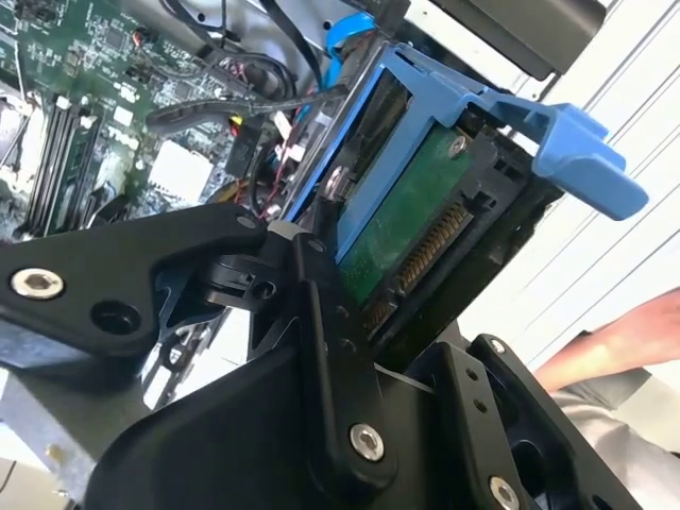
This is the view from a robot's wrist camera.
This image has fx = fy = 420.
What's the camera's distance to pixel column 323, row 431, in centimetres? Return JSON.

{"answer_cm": 6.5}

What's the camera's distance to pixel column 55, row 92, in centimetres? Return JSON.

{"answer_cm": 33.8}

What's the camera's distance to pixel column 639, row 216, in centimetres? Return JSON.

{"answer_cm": 38.5}

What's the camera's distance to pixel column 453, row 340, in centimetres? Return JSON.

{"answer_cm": 11.9}

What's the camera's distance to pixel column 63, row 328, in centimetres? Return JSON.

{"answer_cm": 6.2}

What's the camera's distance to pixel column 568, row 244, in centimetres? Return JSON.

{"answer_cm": 40.5}

